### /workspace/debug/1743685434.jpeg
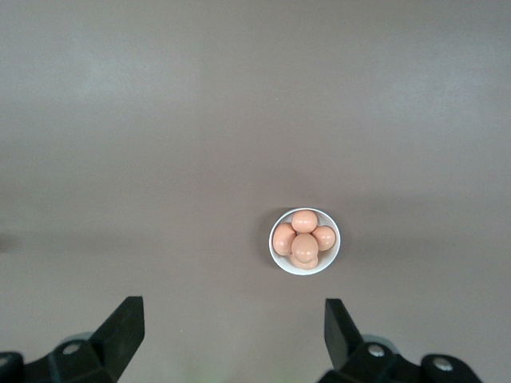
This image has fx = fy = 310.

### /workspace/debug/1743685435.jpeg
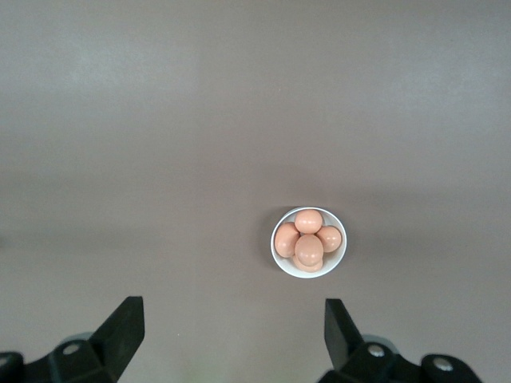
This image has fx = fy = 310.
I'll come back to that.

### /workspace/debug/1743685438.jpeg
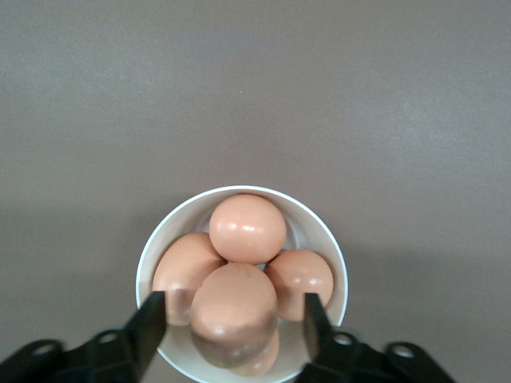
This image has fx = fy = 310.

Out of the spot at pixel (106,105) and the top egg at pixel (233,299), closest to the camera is the top egg at pixel (233,299).
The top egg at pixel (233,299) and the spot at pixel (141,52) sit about 17.1 centimetres from each other.
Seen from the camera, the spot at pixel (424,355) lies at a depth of 10.1 centimetres.
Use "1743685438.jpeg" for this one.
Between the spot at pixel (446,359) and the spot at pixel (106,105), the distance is 30.4 centimetres.
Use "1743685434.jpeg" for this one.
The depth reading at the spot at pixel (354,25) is 48.6 centimetres.
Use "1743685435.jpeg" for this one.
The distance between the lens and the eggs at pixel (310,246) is 45.1 centimetres.
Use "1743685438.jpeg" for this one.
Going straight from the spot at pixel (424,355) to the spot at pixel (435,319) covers 14.9 centimetres.
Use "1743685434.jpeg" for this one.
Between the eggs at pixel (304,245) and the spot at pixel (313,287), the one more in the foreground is the eggs at pixel (304,245).
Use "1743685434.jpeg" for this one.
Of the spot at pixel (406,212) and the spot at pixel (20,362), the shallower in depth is the spot at pixel (20,362).
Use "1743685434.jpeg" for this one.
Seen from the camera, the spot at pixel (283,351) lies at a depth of 60.9 centimetres.
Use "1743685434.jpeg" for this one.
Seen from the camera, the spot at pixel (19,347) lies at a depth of 60.1 centimetres.
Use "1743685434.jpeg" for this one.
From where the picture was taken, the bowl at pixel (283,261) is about 52.9 centimetres away.
